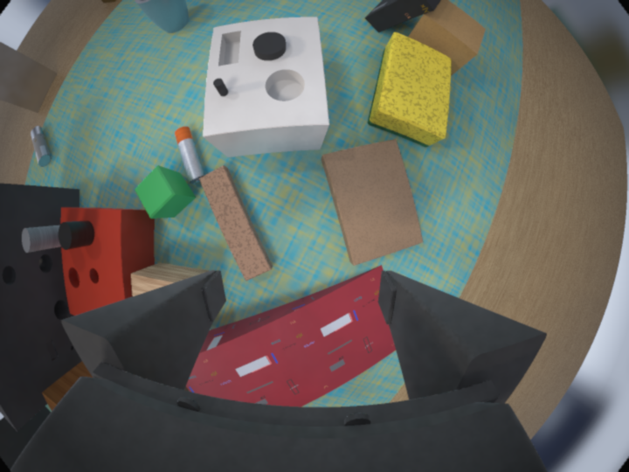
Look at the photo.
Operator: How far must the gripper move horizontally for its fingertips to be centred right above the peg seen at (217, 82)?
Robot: 12.5 cm
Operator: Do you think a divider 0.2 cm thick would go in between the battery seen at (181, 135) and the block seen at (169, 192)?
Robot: yes
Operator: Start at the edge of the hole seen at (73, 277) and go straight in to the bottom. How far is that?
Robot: 1.1 cm
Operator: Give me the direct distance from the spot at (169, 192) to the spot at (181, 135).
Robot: 5.9 cm
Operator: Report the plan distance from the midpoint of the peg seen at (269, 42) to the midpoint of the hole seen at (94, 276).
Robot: 22.1 cm
